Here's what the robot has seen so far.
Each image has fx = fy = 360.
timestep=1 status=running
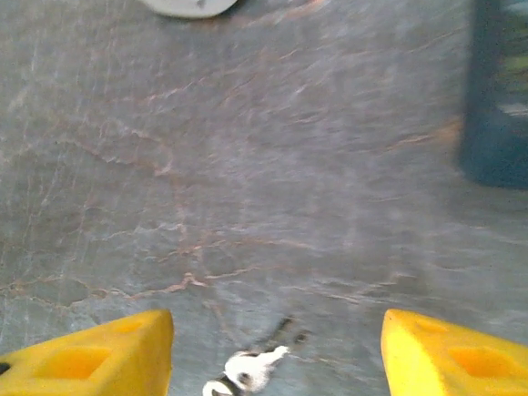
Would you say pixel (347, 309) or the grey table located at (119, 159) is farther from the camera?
The grey table located at (119, 159)
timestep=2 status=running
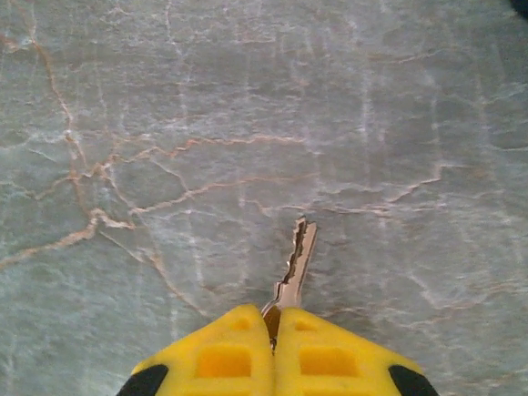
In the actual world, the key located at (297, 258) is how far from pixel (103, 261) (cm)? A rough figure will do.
6 cm
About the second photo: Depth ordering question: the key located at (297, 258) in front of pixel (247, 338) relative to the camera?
No
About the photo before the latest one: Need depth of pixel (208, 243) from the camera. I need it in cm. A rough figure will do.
19 cm
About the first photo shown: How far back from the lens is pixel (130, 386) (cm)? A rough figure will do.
7 cm
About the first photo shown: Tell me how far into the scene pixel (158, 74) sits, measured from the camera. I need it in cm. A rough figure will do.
24 cm
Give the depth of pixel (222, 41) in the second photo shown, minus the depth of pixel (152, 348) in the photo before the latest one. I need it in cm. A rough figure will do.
3 cm
